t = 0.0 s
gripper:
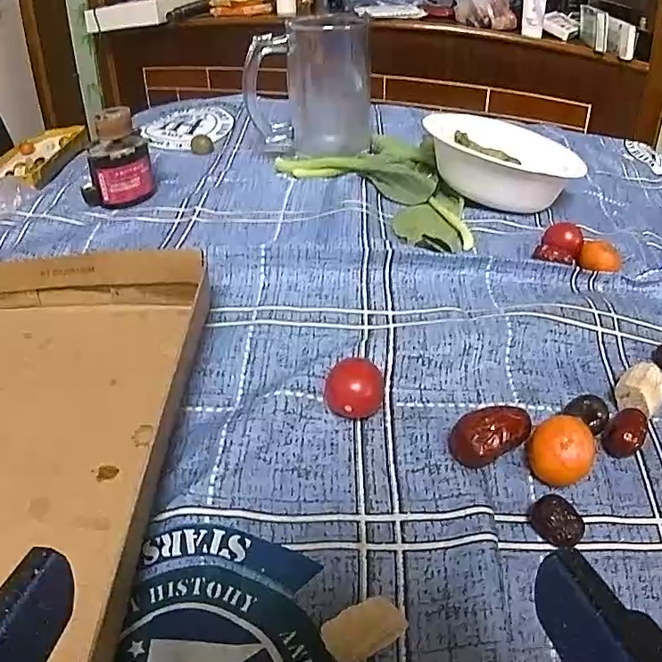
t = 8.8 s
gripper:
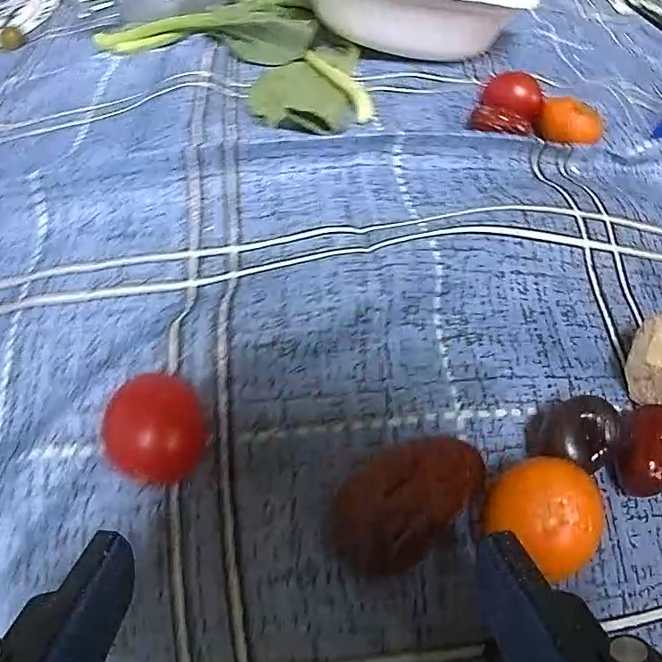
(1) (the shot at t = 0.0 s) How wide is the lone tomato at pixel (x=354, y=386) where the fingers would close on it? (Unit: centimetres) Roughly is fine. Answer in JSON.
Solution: {"estimate_cm": 3}
